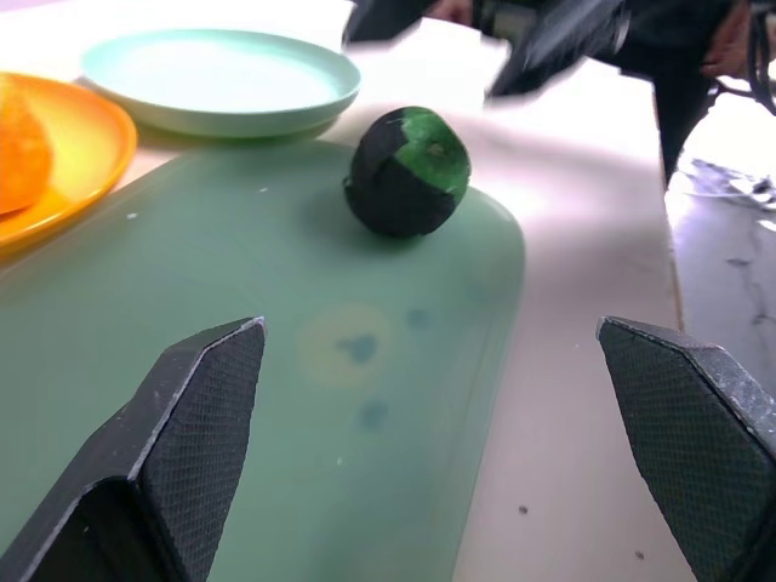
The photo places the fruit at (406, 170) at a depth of 21.4 cm.
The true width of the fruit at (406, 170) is 6.1 cm.
